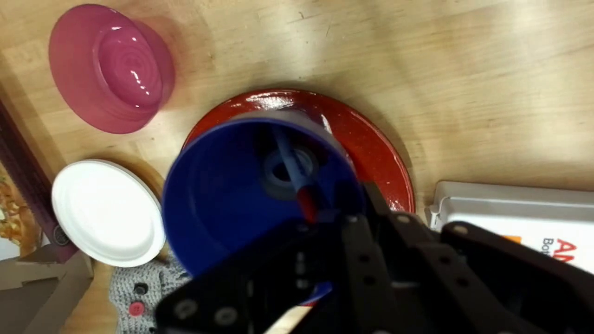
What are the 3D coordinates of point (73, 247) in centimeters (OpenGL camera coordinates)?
(-29.6, -10.7, -45.1)

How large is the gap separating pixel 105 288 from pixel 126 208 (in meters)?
0.17

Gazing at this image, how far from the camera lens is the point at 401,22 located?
0.29m

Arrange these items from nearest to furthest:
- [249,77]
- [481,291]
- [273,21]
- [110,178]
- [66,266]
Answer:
[481,291] → [273,21] → [249,77] → [110,178] → [66,266]

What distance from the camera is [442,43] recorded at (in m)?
0.29

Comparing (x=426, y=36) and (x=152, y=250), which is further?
(x=152, y=250)

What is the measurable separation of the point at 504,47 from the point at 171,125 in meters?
0.33

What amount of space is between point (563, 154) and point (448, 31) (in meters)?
0.15

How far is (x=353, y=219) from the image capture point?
0.12 meters

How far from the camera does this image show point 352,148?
323 millimetres

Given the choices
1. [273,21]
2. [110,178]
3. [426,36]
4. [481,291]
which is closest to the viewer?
[481,291]

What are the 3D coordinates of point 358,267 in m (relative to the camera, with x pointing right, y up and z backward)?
(0.016, -0.027, -0.092)

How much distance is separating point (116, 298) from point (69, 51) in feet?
1.01

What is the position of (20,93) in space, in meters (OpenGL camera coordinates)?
(-0.325, 0.086, -0.400)

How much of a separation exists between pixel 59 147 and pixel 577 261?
1.788 ft

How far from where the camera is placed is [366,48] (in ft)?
0.99

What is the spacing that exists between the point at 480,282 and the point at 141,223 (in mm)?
418

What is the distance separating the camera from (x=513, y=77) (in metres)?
0.29

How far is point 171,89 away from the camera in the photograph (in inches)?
13.59

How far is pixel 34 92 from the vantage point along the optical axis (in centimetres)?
39.5

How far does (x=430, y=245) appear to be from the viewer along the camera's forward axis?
0.10m

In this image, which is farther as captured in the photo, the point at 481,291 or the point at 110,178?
the point at 110,178

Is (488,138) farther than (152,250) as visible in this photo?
No
